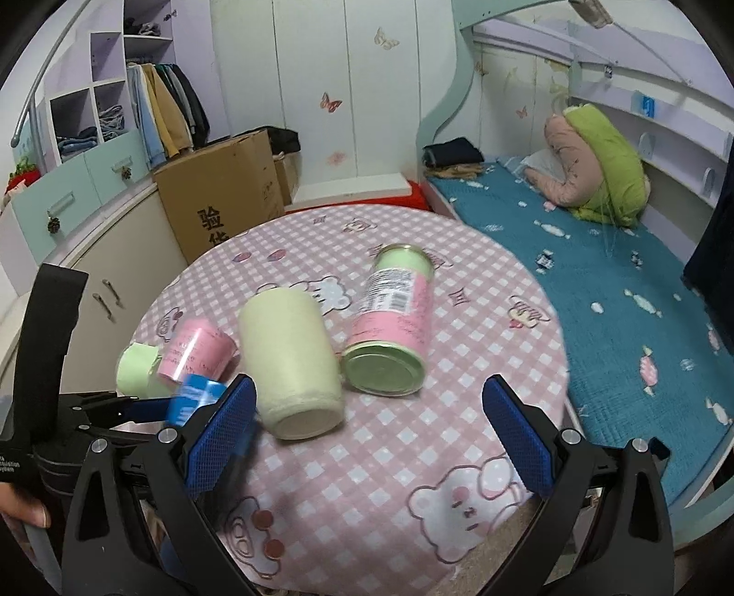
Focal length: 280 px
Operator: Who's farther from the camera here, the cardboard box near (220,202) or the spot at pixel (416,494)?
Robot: the cardboard box near (220,202)
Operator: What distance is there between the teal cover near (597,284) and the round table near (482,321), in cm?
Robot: around 75.0 cm
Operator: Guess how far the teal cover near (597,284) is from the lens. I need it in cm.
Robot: around 69.2 cm
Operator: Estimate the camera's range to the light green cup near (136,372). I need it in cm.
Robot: around 19.9 cm
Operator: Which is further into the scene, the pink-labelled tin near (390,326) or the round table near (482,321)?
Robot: the round table
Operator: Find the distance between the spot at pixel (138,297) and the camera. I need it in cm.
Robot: around 78.8 cm
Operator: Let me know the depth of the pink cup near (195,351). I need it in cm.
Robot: around 21.4 cm
